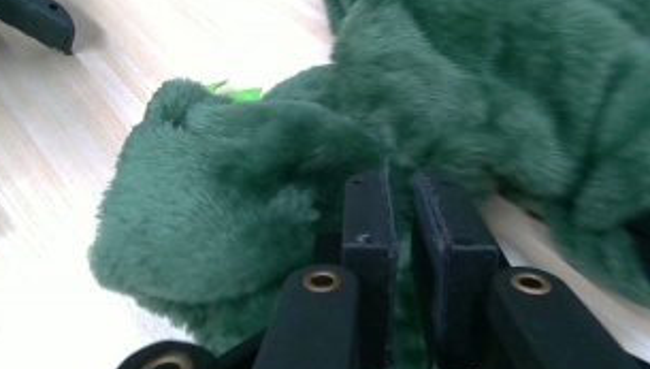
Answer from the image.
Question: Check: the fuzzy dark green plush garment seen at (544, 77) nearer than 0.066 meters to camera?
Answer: nope

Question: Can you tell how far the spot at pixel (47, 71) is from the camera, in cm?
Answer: about 20.9 centimeters

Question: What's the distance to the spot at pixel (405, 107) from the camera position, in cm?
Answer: about 11.4 centimeters

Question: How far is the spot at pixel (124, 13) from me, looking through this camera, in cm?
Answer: about 22.0 centimeters

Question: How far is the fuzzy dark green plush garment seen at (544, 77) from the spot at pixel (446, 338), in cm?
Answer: about 8.4 centimeters

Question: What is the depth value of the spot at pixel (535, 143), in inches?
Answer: about 4.8 inches

